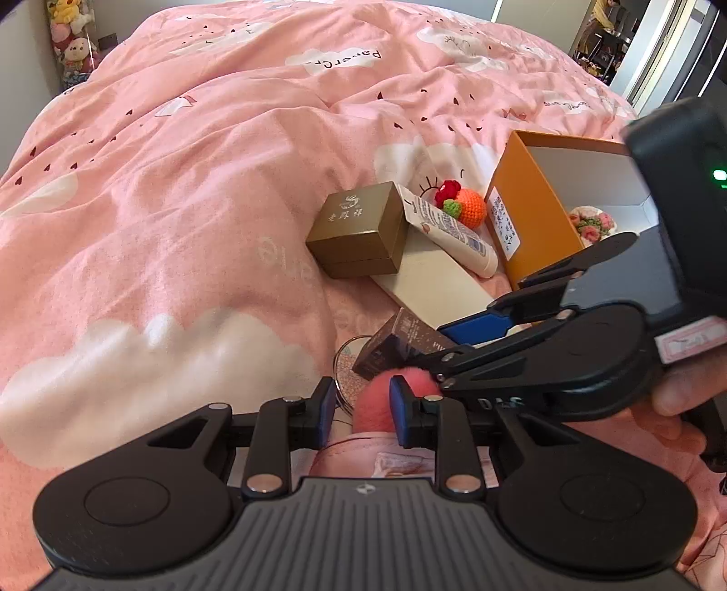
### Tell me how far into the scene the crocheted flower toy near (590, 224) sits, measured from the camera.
10.5 inches

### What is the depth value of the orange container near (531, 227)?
10.2 inches

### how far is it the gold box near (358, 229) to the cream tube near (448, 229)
3.7 inches

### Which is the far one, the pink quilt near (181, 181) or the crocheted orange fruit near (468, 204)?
the crocheted orange fruit

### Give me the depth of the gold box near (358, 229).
9.0 inches

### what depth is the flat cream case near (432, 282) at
10.7 inches

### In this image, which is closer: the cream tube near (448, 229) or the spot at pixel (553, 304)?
the spot at pixel (553, 304)

